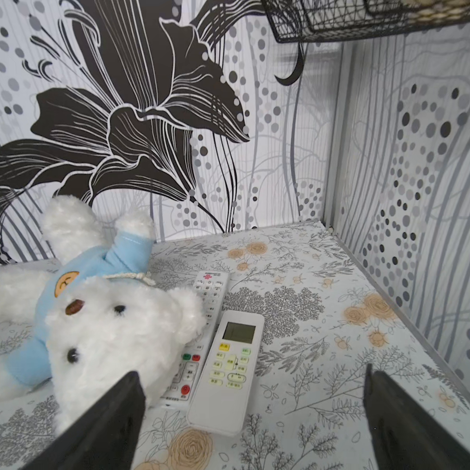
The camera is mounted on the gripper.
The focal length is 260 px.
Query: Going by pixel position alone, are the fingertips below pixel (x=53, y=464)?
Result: No.
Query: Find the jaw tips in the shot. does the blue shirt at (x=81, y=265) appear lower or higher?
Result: In the shot, the blue shirt at (x=81, y=265) appears higher than the jaw tips.
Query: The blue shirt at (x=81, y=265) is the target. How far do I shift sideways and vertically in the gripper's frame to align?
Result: The gripper should go 19.5 cm to the left and 7.1 cm down.
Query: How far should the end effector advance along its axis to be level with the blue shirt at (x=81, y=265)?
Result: Around 18.3 cm forward.
